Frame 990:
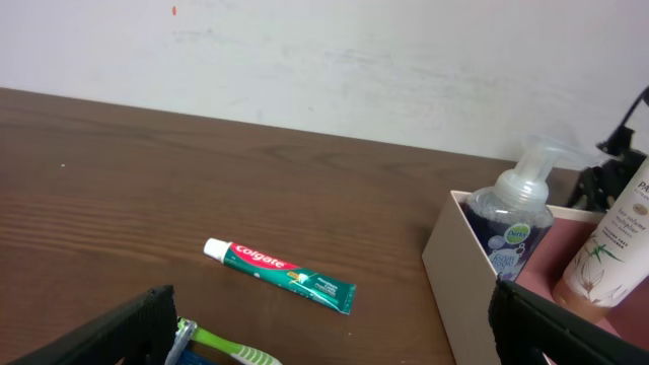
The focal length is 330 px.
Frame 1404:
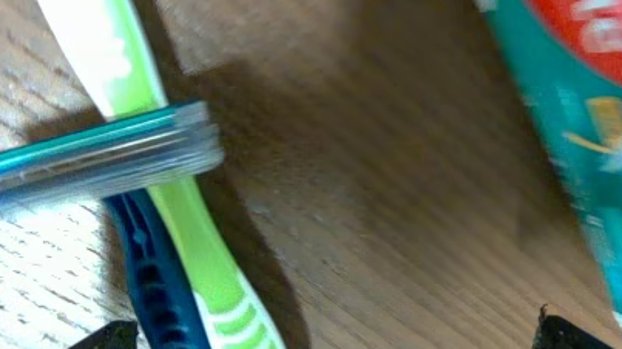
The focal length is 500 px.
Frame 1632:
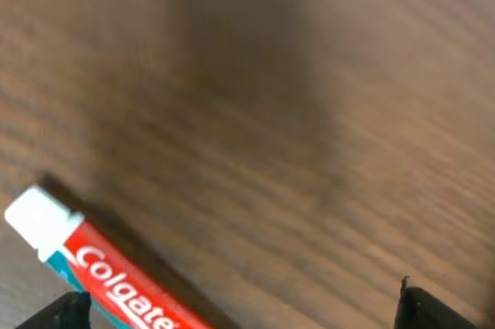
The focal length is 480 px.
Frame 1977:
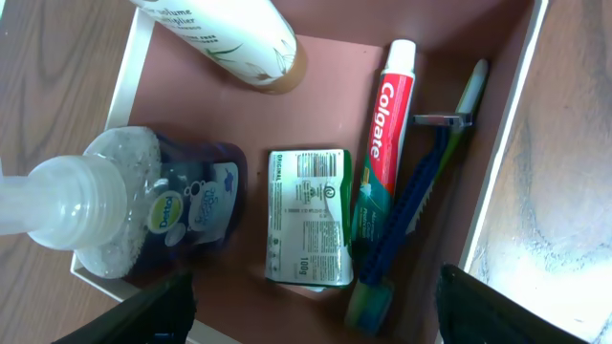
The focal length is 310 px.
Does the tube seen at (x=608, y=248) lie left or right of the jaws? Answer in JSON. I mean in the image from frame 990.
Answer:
{"estimate": "right"}
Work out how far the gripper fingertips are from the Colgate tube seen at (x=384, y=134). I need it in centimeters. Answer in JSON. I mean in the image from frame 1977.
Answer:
{"estimate_cm": 12.5}
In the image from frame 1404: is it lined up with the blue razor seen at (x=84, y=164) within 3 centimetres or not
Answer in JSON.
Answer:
{"estimate": false}
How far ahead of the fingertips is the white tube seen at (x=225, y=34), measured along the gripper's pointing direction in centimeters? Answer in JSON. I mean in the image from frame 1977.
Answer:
{"estimate_cm": 9.1}
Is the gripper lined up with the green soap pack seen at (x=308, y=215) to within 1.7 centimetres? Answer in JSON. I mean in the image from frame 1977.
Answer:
{"estimate": false}
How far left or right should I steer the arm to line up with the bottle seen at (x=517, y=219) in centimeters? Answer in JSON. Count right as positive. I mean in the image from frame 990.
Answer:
{"right_cm": 16.5}
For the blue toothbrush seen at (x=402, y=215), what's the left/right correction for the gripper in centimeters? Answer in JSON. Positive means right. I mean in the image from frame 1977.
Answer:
{"right_cm": 5.8}
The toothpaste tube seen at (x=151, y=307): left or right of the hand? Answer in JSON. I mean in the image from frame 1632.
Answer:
{"estimate": "left"}
